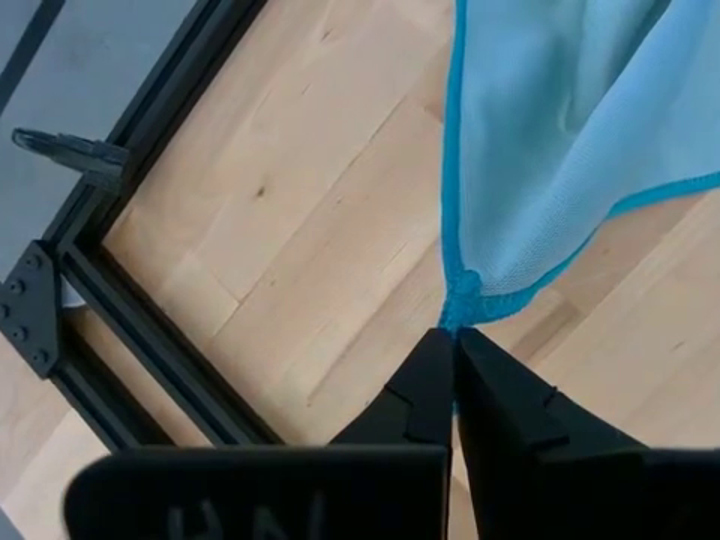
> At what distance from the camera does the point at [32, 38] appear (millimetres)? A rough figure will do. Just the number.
1444
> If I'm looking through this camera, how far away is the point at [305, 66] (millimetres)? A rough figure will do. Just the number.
270
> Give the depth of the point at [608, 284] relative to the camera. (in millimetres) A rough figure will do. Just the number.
217
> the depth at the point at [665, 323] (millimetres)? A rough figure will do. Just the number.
209
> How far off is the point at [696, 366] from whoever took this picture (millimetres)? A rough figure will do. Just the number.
205
